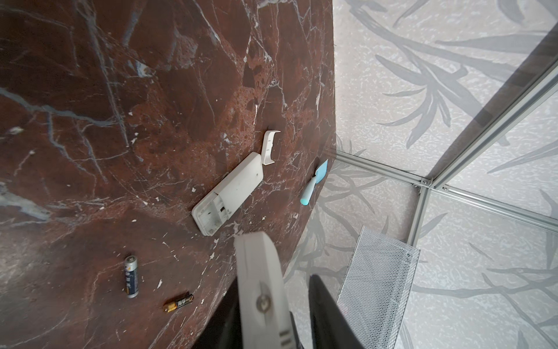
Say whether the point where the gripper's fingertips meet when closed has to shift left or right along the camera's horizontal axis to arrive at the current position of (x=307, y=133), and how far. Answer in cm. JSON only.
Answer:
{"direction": "right", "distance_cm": 7.5}

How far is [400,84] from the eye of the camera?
1.671ft

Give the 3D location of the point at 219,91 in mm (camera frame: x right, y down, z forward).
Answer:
(-66, -87, 220)

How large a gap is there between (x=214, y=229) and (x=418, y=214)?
30.17 inches

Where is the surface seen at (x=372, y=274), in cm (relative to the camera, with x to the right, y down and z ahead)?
(31.8, 31.7, 65.6)

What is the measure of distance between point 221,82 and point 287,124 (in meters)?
0.19

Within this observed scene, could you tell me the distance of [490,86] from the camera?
0.42 metres

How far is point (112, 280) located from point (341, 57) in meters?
0.60

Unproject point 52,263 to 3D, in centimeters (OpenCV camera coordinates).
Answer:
(-16.4, 6.1, 14.2)

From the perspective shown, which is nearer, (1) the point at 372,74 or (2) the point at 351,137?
(1) the point at 372,74

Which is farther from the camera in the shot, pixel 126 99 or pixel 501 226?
pixel 501 226

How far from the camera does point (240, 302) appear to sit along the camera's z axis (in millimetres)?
70

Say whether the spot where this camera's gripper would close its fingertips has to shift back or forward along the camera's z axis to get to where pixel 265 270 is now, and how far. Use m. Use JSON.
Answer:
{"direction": "back", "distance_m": 0.018}

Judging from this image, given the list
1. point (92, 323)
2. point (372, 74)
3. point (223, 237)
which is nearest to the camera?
point (92, 323)

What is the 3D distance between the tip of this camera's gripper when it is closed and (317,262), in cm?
76.4

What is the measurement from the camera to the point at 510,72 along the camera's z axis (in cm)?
38.2

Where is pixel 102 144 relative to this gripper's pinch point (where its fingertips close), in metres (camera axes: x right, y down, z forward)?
(-0.129, -0.071, 0.051)

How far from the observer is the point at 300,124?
17.12 inches

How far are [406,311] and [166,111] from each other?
0.87 m

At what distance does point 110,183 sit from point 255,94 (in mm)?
193

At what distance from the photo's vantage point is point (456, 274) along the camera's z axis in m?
0.66

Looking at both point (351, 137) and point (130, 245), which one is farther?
point (351, 137)

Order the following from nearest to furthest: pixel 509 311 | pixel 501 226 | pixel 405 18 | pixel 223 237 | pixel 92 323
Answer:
pixel 92 323
pixel 223 237
pixel 405 18
pixel 509 311
pixel 501 226

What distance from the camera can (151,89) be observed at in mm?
161

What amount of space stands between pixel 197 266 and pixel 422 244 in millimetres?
789

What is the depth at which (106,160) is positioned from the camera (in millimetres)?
150

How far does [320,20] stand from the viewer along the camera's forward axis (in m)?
0.36
